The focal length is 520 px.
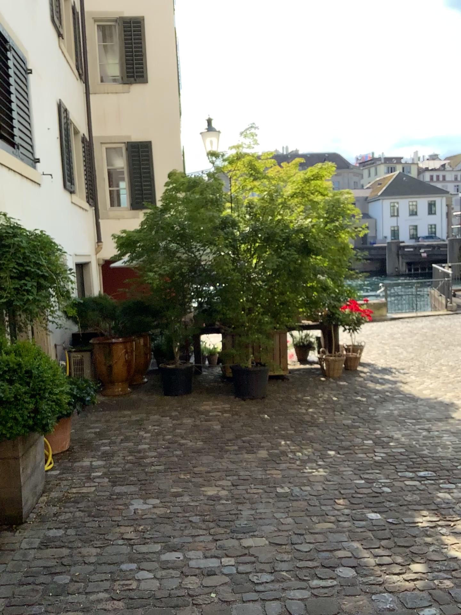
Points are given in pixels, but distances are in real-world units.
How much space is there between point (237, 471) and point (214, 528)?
940mm

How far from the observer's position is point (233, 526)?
307 centimetres

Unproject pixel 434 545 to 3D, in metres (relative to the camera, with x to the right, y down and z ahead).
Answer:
(1.11, 1.31, 2.82)

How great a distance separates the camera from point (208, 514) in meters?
3.24

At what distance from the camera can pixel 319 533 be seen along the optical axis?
2963 mm

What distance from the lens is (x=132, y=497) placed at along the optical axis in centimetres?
350

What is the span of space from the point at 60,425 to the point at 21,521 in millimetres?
1293

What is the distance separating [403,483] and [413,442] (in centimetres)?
91

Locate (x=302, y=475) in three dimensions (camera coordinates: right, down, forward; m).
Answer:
(0.53, 1.27, 3.84)

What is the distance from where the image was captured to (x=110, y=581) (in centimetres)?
253

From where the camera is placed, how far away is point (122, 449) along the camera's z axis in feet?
14.9

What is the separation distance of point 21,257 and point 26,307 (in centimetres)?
46

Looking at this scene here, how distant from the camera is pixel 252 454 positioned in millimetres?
4348

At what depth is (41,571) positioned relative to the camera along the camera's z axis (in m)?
2.62

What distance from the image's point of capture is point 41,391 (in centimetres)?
326

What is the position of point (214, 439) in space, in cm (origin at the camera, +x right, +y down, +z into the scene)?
(-16, 123, 475)
